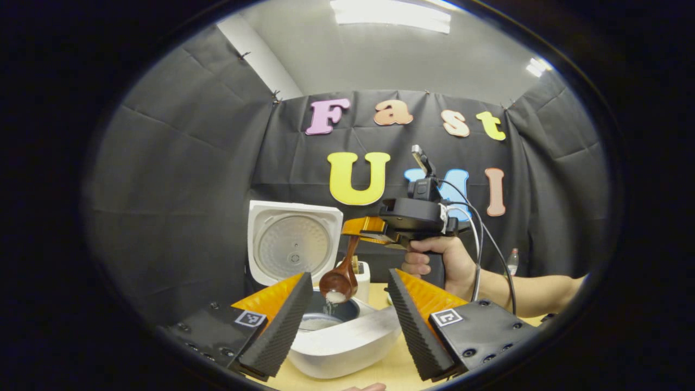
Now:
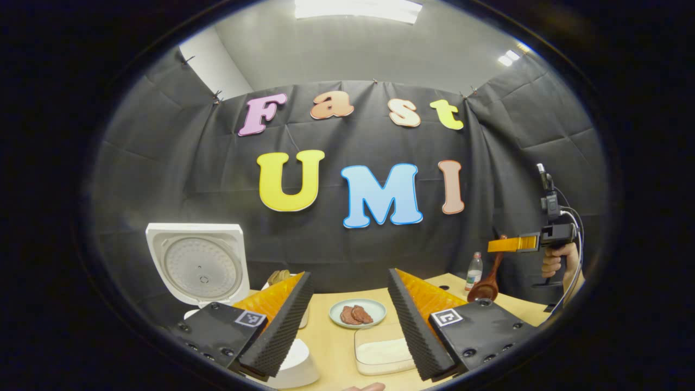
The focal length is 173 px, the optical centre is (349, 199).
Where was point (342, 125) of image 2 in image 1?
[403, 131]
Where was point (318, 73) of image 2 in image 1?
[366, 79]
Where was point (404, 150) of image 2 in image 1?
[457, 157]
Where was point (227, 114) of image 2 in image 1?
[290, 113]
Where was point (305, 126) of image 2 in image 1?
[371, 131]
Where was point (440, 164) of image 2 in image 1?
[486, 171]
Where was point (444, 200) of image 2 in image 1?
[489, 203]
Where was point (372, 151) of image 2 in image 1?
[430, 156]
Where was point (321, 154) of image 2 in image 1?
[387, 157]
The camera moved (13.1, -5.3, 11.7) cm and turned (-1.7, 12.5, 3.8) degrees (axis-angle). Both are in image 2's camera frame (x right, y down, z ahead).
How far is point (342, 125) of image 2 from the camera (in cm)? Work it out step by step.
In image 1: (403, 131)
Lens distortion: too large to triangulate
Depth: about 87.2 cm
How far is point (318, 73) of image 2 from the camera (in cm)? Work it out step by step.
In image 1: (366, 79)
Lens distortion: too large to triangulate
Depth: about 177.9 cm
